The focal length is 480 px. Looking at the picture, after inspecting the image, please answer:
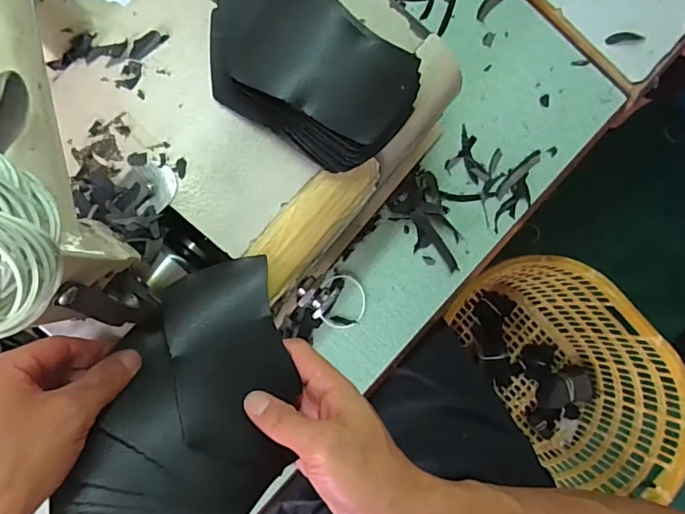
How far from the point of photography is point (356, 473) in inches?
10.68

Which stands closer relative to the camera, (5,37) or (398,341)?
(5,37)

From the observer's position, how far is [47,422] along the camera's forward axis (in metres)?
0.239

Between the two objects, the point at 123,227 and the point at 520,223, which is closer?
the point at 123,227

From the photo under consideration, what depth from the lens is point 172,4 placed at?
33.4cm

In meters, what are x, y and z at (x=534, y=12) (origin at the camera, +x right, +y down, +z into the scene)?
(0.200, -0.256, 0.508)

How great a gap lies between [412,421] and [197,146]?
344 mm

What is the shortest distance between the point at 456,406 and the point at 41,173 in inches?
17.49

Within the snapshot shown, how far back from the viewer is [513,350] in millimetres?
1262

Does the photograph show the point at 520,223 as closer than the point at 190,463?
No

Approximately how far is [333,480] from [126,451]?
0.124 meters

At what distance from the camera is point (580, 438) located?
1.208m

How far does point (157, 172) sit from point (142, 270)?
0.226ft

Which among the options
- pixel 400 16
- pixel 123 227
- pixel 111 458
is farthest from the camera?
pixel 400 16

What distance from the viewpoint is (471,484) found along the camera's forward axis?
0.294m

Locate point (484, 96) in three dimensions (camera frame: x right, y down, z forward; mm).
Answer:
(148, -168, 505)

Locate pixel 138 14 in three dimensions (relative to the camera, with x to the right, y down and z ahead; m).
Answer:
(-0.143, -0.170, 0.330)

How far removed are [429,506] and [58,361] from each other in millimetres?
233

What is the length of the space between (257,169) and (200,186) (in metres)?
0.041

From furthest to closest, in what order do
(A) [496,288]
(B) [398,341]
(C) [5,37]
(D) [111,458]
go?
(A) [496,288] > (B) [398,341] > (D) [111,458] > (C) [5,37]

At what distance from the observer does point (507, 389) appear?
48.93 inches

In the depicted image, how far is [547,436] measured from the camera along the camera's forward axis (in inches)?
48.45

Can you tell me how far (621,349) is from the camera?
1114 millimetres
